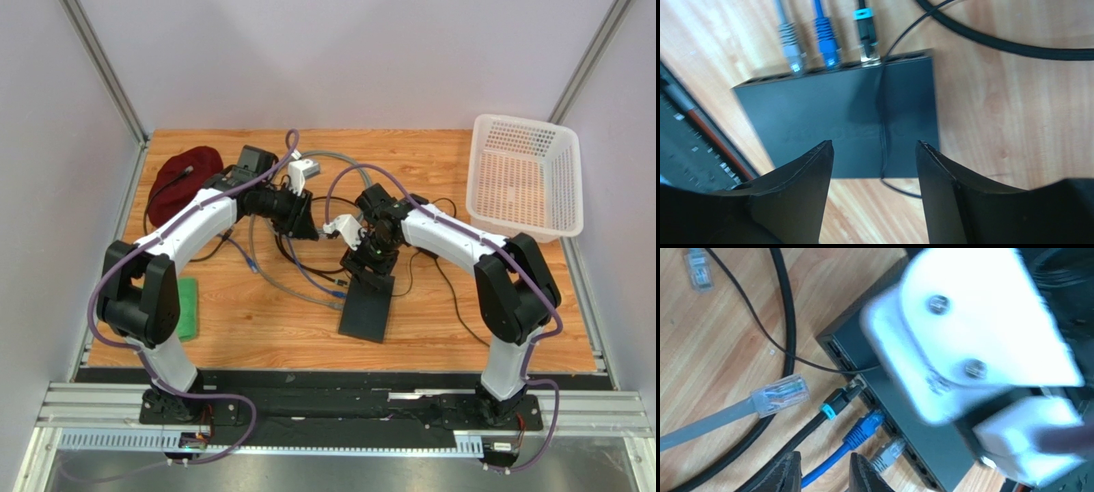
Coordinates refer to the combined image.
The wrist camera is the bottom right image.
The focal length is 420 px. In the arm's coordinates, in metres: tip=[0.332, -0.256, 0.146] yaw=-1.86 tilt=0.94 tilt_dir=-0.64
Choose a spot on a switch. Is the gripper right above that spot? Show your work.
Switch: at (912, 444)
Where the gripper would land: (734, 438)
Gap right in the picture ~ 0.125 m
Gap up in the picture ~ -0.006 m
Picture right, in the arm's axes = (cos(yaw), sin(yaw)) = (cos(-1.86), sin(-1.86)) = (-0.285, -0.958)
Picture up, in the arm's axes = (-sin(yaw), cos(yaw)) = (0.958, -0.285)
Move = gap right * picture right + gap up * picture up = 0.125 * (-0.285, -0.958) + (-0.006) * (0.958, -0.285) = (-0.041, -0.118) m
New position = tip + move = (0.332, -0.256) + (-0.041, -0.118) = (0.291, -0.374) m
Length of the move = sqrt((-0.041)**2 + (-0.118)**2) = 0.125 m
Lined up (within 0.02 m)? 0.125 >= 0.02, so no
